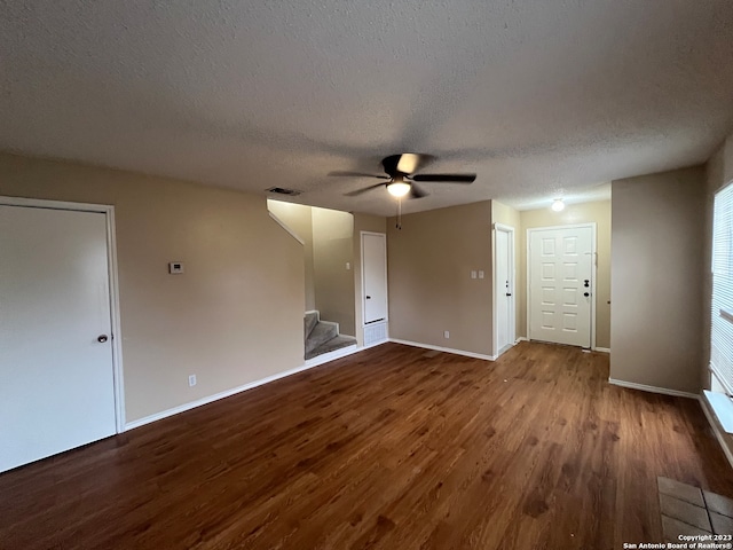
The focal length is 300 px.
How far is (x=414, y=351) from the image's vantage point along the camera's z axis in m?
5.25

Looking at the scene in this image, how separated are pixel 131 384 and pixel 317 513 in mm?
2303

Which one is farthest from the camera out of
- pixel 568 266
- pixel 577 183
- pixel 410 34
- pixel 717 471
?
pixel 568 266

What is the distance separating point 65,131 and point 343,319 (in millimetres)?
4242

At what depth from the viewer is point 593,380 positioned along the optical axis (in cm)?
379

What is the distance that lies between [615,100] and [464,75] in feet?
3.34

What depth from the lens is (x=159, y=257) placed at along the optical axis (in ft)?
10.1

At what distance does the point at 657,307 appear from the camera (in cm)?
335

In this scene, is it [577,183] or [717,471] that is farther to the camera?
[577,183]

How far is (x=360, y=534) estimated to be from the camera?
1.70 meters

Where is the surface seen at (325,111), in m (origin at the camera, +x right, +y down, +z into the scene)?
(-0.25, -1.01, 1.83)

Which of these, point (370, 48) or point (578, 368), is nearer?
point (370, 48)

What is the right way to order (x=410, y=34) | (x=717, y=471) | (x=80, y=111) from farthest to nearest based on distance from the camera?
(x=717, y=471) > (x=80, y=111) > (x=410, y=34)

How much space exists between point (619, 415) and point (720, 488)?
1.01m

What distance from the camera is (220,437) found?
2.76 meters

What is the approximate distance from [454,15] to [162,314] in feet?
11.3

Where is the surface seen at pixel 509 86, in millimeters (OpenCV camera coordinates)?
(769, -1016, 1601)

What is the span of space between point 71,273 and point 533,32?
3.70 m

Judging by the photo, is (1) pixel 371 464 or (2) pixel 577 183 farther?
(2) pixel 577 183

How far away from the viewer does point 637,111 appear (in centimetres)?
191

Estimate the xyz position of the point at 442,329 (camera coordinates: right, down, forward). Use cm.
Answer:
(133, 95, 519)

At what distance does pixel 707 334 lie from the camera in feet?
9.53

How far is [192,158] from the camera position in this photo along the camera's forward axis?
2578 mm
